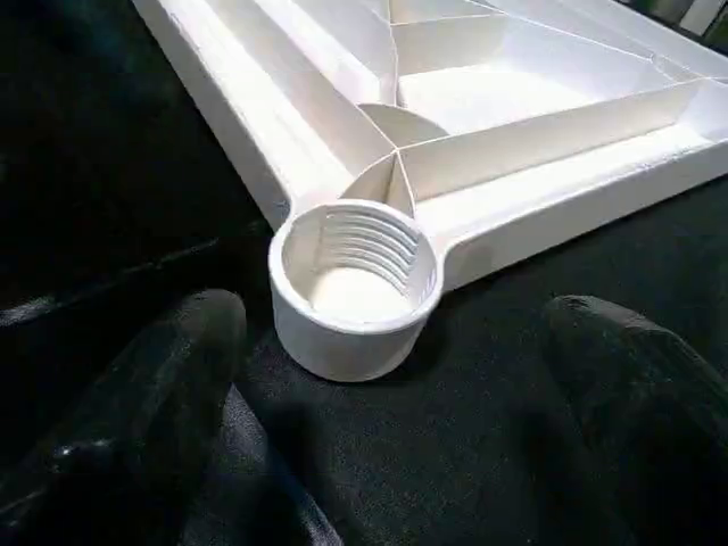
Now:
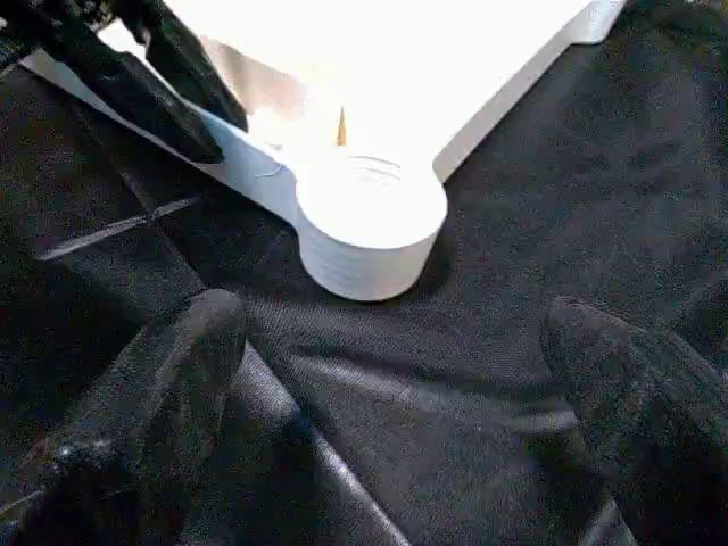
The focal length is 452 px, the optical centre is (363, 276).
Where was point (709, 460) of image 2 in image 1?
on the gripper
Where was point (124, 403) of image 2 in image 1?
on the gripper
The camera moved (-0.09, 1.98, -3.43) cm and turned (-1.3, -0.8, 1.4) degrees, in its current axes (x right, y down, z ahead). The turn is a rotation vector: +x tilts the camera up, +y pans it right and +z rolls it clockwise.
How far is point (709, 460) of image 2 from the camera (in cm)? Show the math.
Match in image 1: it moves with the camera, so can't triangulate
Depth ≈ 5.8 cm
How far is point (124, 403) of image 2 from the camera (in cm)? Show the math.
Match in image 1: it moves with the camera, so can't triangulate
Depth ≈ 6.2 cm
